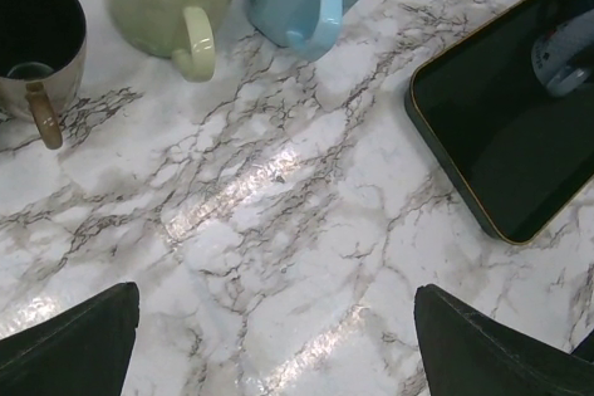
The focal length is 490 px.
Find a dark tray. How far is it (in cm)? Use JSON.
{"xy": [520, 148], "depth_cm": 47.4}
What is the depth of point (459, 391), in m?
0.11
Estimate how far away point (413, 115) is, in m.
0.42
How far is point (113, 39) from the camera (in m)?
0.35
